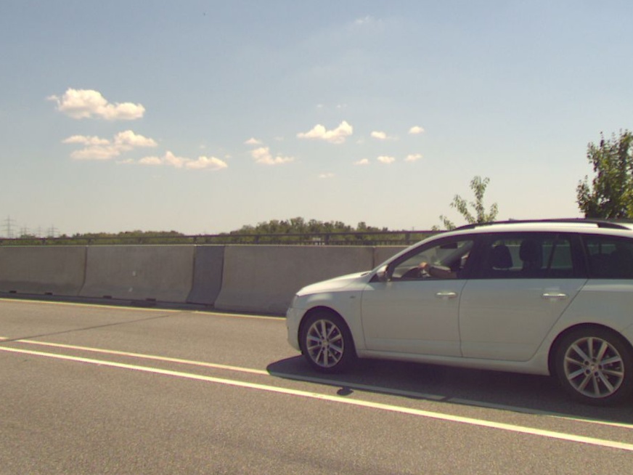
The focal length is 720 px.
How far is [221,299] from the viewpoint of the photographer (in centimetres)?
1358

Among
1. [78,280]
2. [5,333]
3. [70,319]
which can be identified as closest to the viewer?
[5,333]

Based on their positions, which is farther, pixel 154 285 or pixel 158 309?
pixel 154 285

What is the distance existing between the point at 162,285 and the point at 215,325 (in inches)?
156

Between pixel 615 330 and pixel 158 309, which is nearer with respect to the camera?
pixel 615 330

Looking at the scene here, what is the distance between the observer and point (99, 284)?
52.6 feet

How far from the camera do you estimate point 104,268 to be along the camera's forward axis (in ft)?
52.4

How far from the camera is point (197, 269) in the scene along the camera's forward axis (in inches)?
560

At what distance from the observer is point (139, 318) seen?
1257cm

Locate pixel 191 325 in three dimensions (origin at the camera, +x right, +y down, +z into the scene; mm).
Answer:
(-1943, 1314, 11355)

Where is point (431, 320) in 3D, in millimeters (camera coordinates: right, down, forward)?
(1047, 726, 6545)

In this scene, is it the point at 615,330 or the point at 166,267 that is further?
the point at 166,267

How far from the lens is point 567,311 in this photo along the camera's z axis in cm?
579

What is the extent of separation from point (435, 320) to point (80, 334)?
6190mm

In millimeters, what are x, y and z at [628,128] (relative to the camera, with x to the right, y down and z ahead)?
(6089, -2084, 13957)

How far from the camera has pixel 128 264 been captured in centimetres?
1545

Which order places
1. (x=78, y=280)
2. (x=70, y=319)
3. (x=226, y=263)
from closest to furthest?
(x=70, y=319), (x=226, y=263), (x=78, y=280)

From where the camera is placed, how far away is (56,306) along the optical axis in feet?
49.6

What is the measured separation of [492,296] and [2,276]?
15191 mm

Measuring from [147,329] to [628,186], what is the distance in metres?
9.40

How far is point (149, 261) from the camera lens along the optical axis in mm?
15075

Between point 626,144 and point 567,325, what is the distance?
9.23 metres

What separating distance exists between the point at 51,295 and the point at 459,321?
41.7ft
